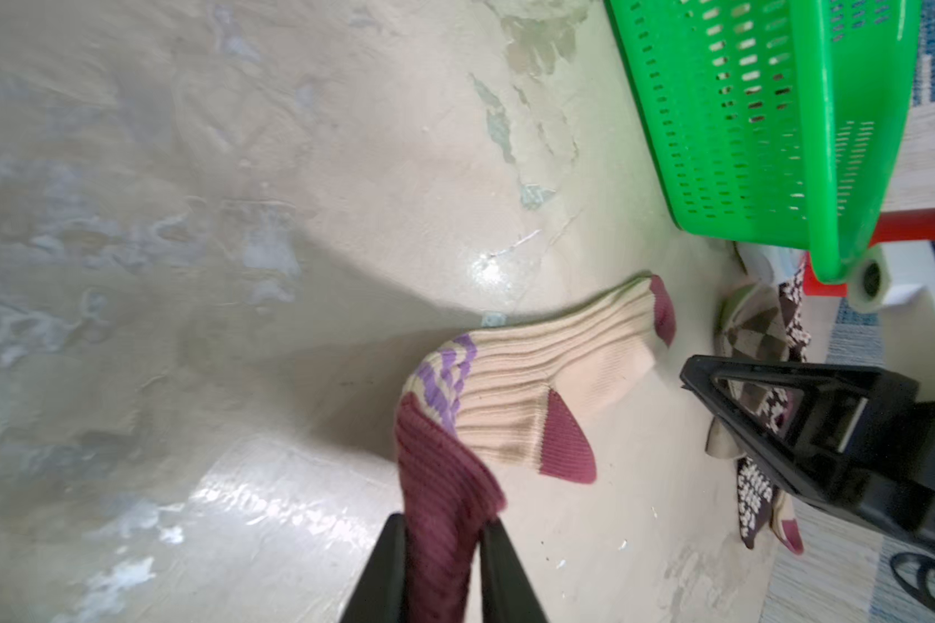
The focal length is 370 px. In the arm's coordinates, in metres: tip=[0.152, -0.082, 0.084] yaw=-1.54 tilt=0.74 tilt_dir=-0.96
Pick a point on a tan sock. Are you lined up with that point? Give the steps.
Tan sock: pixel (512, 385)
Going straight down, the gripper lands at: (350, 442)
Gap right in the image ≈ 0.087 m
Gap up in the image ≈ 0.010 m
Image right, in the arm's axes = (cos(yaw), sin(yaw)) = (cos(-1.54), sin(-1.54)) = (0.031, -1.000)
Image up, in the arm's axes = (-sin(yaw), cos(yaw)) = (1.000, 0.031)
Move = gap right × image right + gap up × image up = 0.087 × (0.031, -1.000) + 0.010 × (1.000, 0.031) = (0.013, -0.087) m
New position = tip + move = (0.152, -0.082) + (0.013, -0.087) = (0.165, -0.169) m
Length of the move = √(0.013² + (-0.087)²) = 0.088 m
Lined up (within 0.02 m)? 0.088 ≥ 0.02, so no
